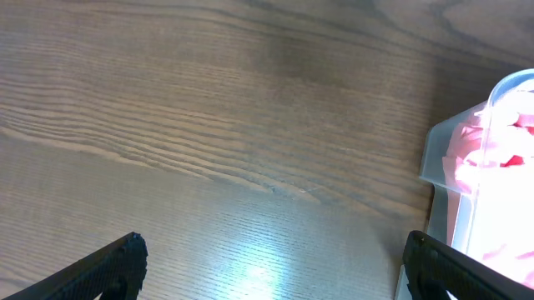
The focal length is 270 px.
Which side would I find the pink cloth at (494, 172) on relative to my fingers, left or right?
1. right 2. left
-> 1. right
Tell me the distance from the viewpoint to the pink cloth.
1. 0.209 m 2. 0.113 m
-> 1. 0.209 m
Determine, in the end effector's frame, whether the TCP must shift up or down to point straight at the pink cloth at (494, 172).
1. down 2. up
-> 1. down
